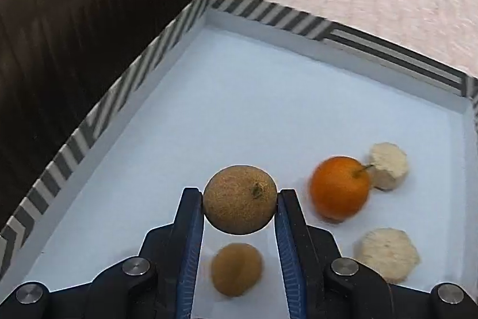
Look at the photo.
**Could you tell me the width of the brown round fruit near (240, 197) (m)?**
0.024 meters, roughly.

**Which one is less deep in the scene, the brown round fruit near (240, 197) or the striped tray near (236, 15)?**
The brown round fruit, I think.

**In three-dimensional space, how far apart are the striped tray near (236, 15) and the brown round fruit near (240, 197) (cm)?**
Around 18.1 centimeters, point to point.

